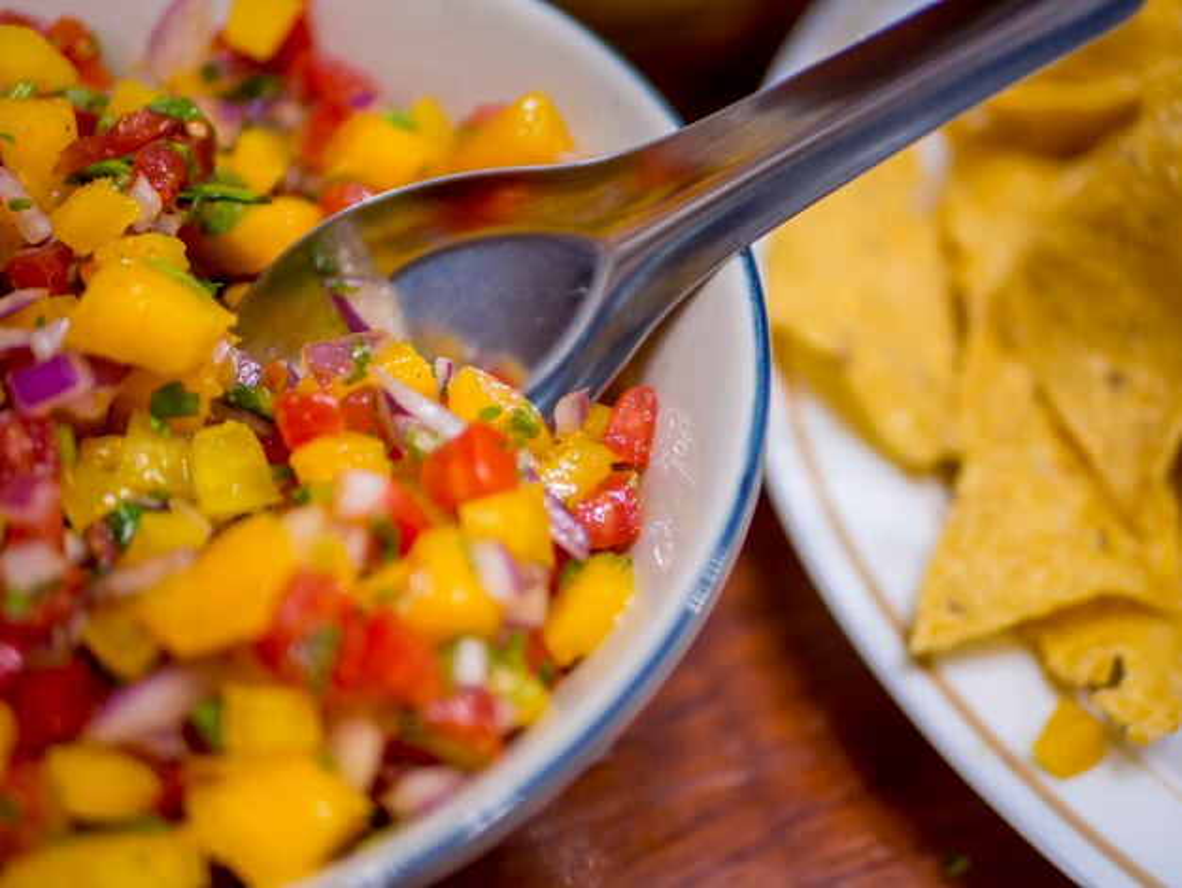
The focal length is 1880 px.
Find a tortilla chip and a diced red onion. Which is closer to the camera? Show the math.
Tortilla chip: pixel (873, 308), depth ≈ 36.9 cm
Diced red onion: pixel (150, 705), depth ≈ 23.3 cm
Depths: 23.3 < 36.9
Closer to the camera: diced red onion
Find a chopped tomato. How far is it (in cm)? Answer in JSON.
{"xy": [306, 630], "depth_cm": 22.9}
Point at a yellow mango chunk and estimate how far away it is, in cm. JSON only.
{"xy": [148, 318], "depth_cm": 24.6}
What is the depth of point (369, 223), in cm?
28.4
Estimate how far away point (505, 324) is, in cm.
28.5
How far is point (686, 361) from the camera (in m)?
0.28
